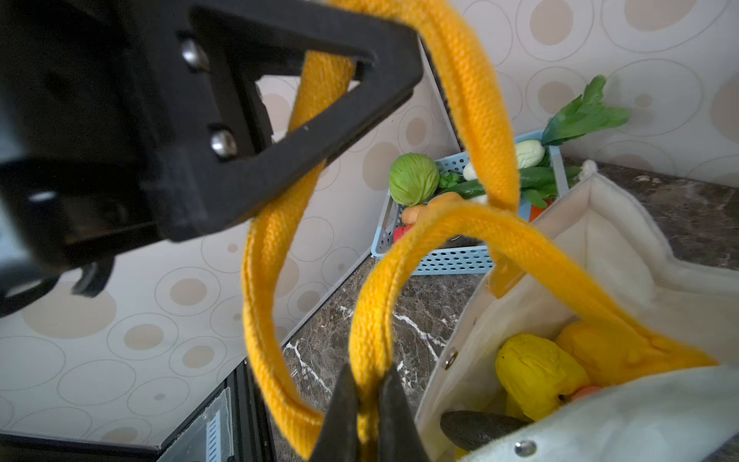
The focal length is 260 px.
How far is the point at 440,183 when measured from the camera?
19.77 inches

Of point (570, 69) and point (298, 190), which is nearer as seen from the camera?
point (298, 190)

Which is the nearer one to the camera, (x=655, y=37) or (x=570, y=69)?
(x=655, y=37)

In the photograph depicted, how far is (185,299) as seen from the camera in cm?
49.3

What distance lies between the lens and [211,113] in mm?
67

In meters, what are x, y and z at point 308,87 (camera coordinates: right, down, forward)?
(-0.020, -0.043, 0.084)

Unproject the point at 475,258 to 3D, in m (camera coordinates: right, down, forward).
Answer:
(0.159, 0.043, 0.389)

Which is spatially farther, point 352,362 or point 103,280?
point 103,280

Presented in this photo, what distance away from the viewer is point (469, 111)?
81 mm

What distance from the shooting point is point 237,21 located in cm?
6.8

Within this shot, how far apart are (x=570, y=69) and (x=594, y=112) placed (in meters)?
0.085

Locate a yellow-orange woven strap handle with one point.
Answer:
[479,119]

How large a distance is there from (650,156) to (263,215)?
54.4 centimetres

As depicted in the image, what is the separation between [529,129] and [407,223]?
297 mm

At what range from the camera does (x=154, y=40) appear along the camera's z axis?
0.062 metres

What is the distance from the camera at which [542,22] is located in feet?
1.215

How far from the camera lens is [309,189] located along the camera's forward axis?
0.300ft

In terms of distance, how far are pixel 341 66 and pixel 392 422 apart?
0.318ft
